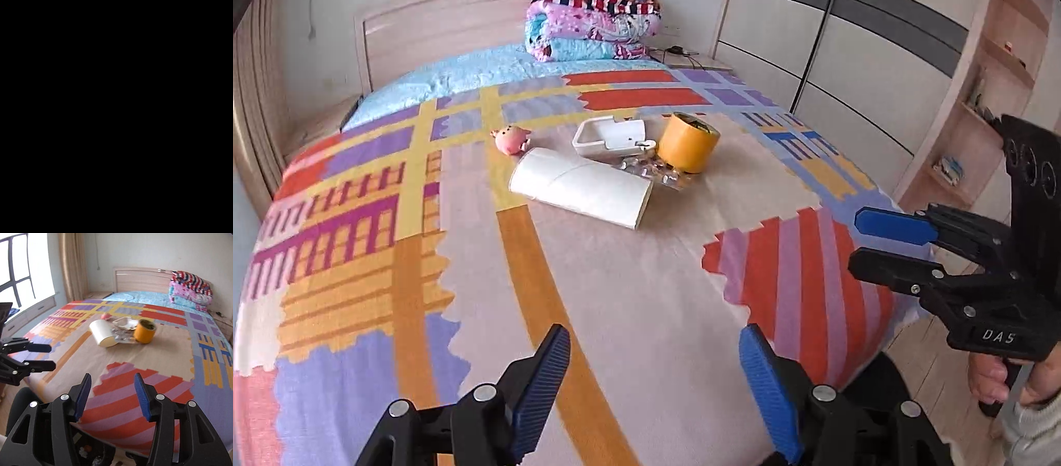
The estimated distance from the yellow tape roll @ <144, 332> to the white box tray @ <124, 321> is 0.10 meters.
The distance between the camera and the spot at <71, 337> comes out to 0.29 meters.
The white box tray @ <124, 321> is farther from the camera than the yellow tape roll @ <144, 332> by 0.08 meters.
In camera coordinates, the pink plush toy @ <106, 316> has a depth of 0.33 meters.
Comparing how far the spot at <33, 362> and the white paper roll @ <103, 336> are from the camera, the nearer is the spot at <33, 362>.
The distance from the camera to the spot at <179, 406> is 0.07 meters.
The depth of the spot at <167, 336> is 0.26 meters.
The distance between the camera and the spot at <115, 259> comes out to 1.33 meters.
